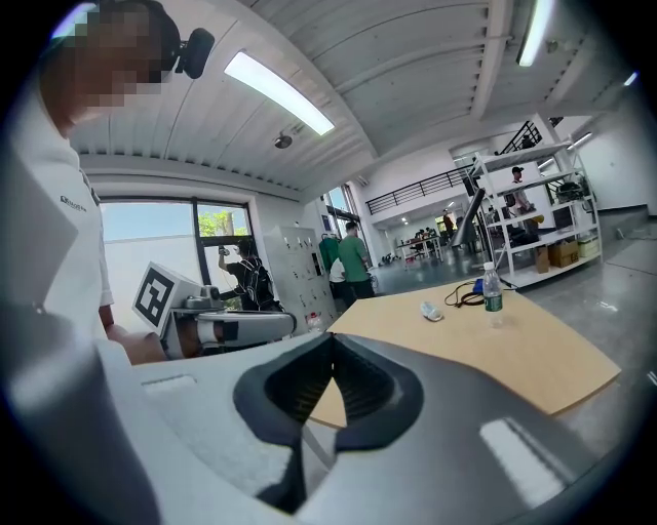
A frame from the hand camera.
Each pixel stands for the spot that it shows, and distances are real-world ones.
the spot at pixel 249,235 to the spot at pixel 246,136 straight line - 155 cm
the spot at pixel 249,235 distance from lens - 249 cm
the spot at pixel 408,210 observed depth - 481 cm
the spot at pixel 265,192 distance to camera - 253 cm
